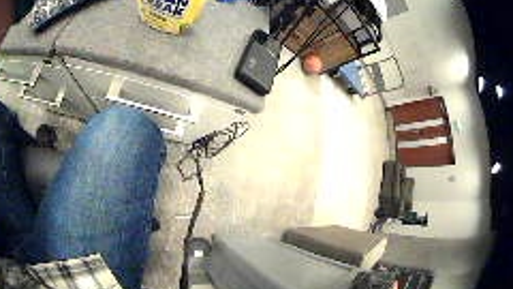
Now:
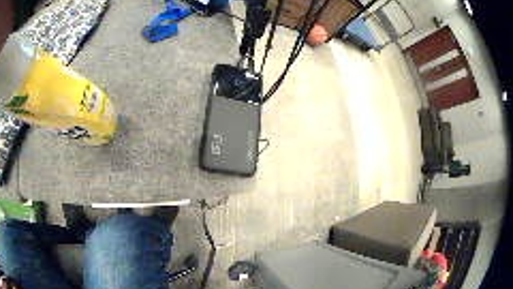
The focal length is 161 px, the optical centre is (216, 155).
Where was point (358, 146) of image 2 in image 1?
[322, 167]
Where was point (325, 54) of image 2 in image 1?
[315, 83]
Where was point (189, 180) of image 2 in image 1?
[225, 79]
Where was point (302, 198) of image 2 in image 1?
[266, 193]
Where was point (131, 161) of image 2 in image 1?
[188, 53]
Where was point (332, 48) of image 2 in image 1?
[322, 80]
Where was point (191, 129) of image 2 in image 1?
[232, 55]
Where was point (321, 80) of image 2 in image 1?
[305, 102]
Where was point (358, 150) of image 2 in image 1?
[321, 171]
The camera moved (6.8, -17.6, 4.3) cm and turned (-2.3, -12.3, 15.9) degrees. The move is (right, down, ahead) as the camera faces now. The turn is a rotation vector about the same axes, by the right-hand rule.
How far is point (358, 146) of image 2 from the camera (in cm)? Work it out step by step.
Match in image 1: (322, 167)
Lens distortion: too large to triangulate
Depth ≈ 107.9 cm
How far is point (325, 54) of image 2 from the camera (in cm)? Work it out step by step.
Match in image 1: (315, 83)
Lens distortion: too large to triangulate
Depth ≈ 118.1 cm
